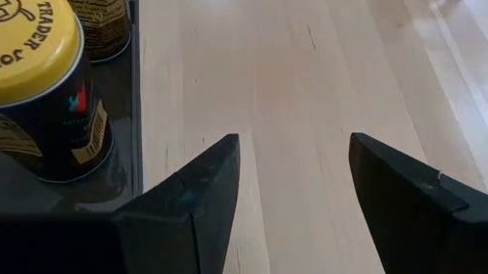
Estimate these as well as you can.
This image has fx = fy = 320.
Horizontally, the yellow-lidded brown jar at 24,97 is offset from the gripper to the left.
Seen from the wrist camera, the yellow-lidded brown jar at 24,97 sits off the gripper axis vertically, at 21 mm up.
